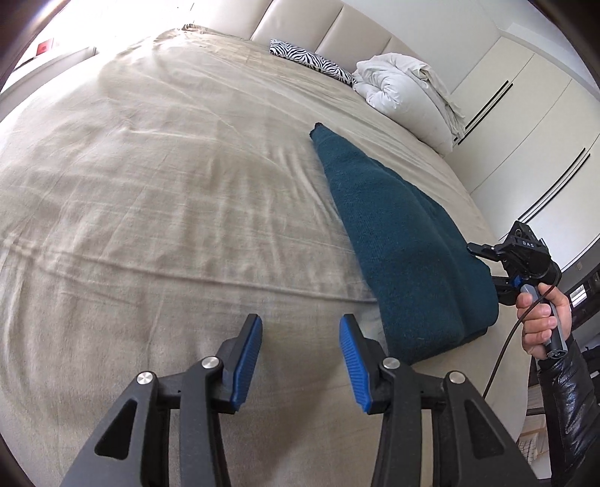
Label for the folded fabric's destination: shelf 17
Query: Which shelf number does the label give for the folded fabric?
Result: The label says the folded fabric goes on shelf 17.
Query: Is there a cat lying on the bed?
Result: No, there isn't.
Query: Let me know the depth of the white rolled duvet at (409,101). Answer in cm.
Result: 83.3 cm
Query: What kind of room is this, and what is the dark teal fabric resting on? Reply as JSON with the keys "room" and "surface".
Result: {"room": "bedroom", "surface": "bed with a beige cover"}
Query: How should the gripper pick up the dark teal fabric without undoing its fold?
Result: Pinch all layers together and lift slowly.
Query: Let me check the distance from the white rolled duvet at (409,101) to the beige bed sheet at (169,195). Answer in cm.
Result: 118.0 cm
